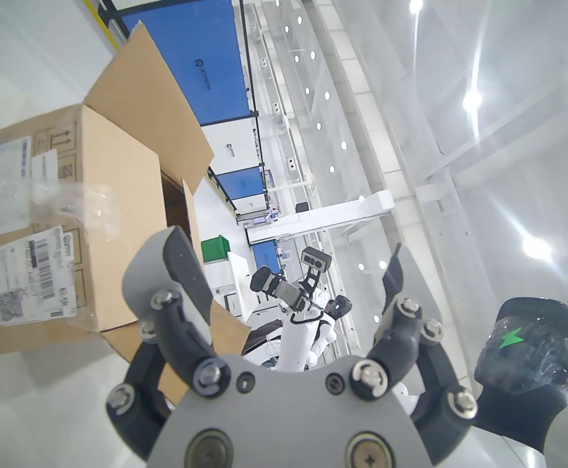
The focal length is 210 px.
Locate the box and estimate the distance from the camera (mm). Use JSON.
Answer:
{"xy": [116, 176], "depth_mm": 235}

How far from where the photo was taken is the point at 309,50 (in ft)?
19.759

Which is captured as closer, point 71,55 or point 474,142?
point 71,55

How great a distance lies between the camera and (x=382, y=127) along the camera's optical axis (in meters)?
4.887

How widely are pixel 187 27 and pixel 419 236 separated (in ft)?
16.784

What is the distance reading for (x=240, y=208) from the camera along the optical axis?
5.903 meters

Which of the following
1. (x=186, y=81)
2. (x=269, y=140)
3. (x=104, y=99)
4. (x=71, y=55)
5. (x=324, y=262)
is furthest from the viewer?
(x=269, y=140)

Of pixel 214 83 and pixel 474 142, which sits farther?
pixel 474 142

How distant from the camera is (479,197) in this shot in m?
3.600

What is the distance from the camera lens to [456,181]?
12.864ft

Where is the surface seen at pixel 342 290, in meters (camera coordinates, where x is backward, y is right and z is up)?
(-6.570, 1.630, -1.765)

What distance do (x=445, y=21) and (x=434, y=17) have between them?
255 millimetres

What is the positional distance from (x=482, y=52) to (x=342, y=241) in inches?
198.20

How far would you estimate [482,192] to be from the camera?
3.542 m

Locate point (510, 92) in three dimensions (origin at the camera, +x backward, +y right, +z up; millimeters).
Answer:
(-2677, 3166, 2031)

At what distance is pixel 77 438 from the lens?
25.5 centimetres

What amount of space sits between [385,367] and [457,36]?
5.053 metres

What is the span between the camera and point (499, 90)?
2793 mm
